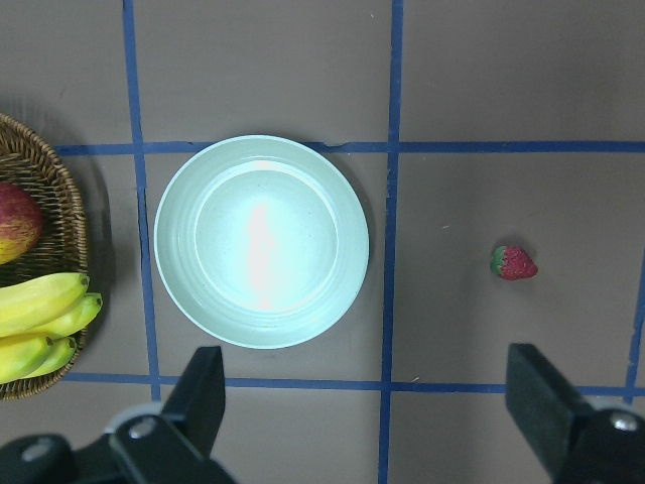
Must the jaws be moved left so they line up with the plate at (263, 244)? True or false?
True.
if the hand moves 12 cm straight ahead, does it still fall short of the plate
True or false?
True.
In which lateral direction, left or right, does the strawberry sit relative to the gripper?
right
How far must you still advance to be level with the strawberry, in cm?
25.7
